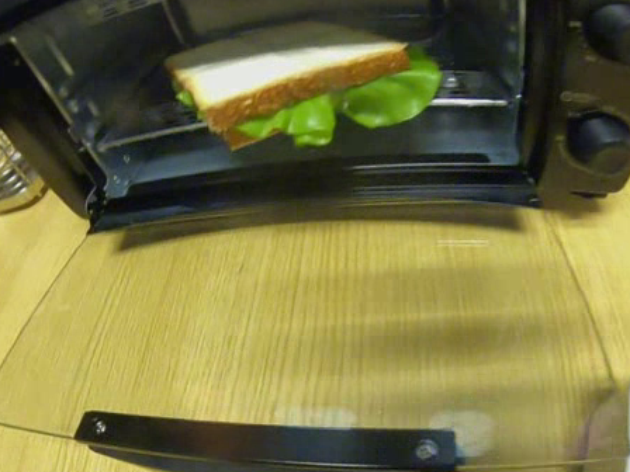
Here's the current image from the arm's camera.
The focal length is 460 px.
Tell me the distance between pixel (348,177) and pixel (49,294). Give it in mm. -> About 196 millimeters.
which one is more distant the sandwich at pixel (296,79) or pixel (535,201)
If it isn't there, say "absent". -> Pixel (535,201).
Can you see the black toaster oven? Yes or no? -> Yes.
